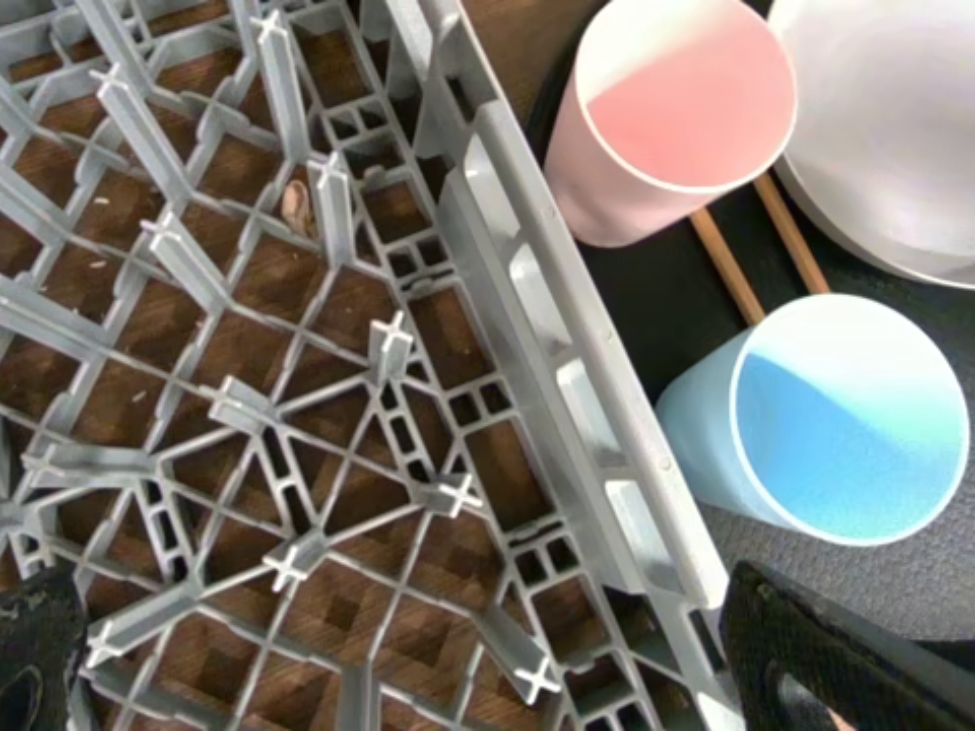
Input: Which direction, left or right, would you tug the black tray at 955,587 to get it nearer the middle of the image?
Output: Left.
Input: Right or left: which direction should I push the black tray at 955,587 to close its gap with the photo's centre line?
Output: Left.
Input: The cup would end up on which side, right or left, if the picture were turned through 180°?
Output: Left.
